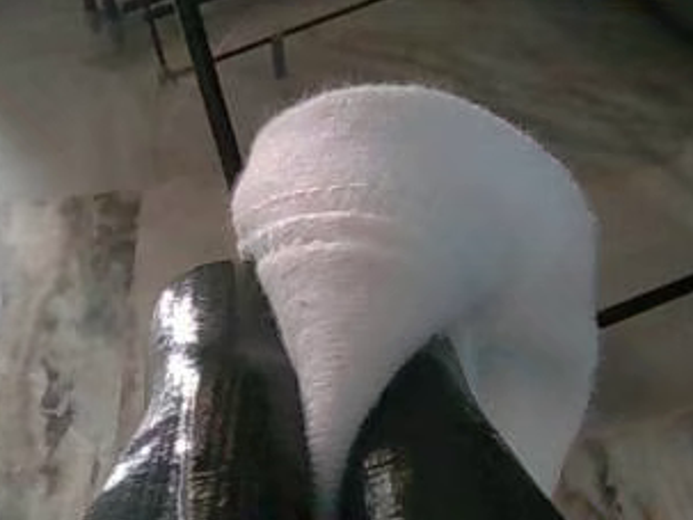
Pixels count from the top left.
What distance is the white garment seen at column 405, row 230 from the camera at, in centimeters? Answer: Around 7.5 centimeters.
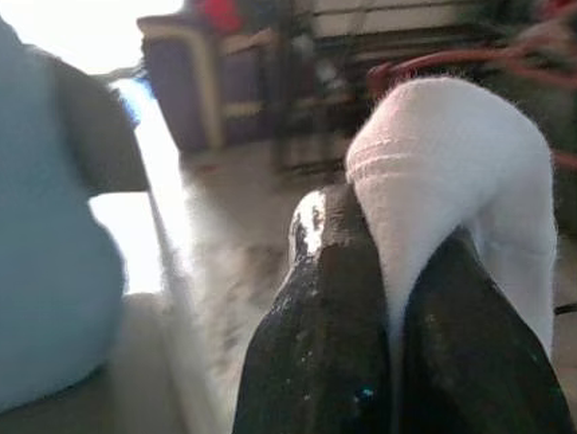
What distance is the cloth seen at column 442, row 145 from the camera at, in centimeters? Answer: Around 7.6 centimeters.
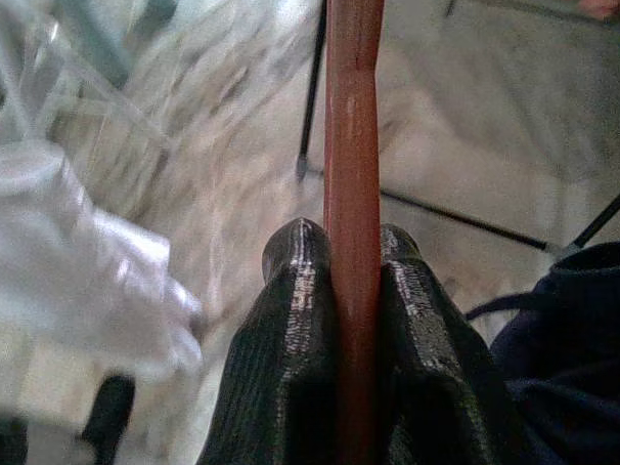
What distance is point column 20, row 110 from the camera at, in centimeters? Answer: Around 49.6 centimeters.
